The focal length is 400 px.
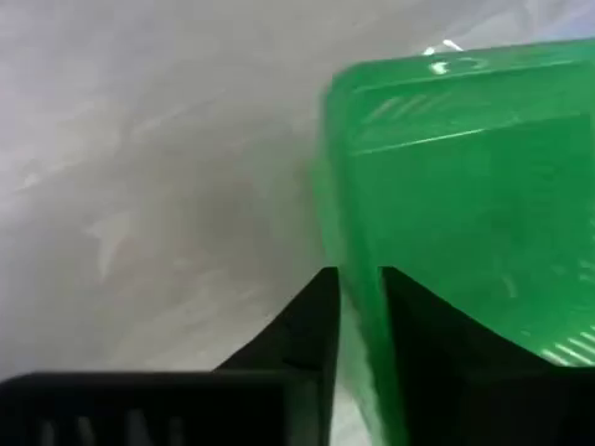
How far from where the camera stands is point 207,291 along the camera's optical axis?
0.130 m

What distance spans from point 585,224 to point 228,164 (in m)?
0.136

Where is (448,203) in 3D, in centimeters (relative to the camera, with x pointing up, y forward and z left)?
(0.7, 13.5, -5.2)

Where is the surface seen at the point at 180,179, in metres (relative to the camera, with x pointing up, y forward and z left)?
(0.013, 0.126, 0.035)

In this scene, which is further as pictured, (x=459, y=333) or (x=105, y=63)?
(x=105, y=63)

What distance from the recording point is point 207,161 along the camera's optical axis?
0.128m

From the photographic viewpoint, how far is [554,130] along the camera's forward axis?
14.1 centimetres

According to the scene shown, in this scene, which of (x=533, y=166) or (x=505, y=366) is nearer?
(x=505, y=366)

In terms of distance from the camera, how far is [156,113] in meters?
0.123

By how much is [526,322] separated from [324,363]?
0.118 m

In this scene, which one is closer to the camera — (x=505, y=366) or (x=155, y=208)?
(x=505, y=366)

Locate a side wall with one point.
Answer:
(351,242)

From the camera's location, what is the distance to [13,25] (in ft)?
0.371

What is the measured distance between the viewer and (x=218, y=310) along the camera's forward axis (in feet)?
0.429

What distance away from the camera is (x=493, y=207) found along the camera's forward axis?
13.9cm

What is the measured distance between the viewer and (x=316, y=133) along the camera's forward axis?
136mm

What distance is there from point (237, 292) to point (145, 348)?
31 mm

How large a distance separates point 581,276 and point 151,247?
156mm
